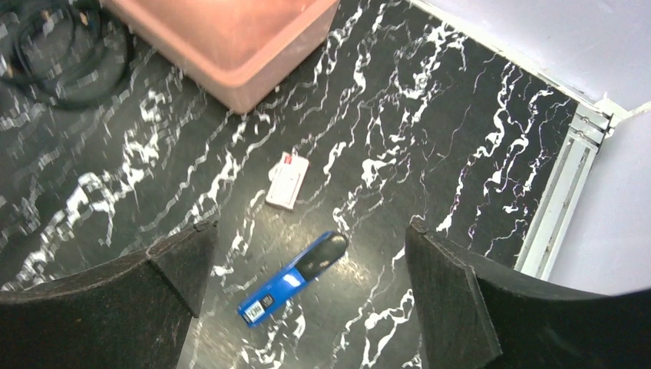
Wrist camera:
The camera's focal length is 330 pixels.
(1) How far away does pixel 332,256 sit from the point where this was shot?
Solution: approximately 366 mm
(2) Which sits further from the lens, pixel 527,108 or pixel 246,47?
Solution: pixel 527,108
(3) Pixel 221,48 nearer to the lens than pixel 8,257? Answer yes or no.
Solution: yes
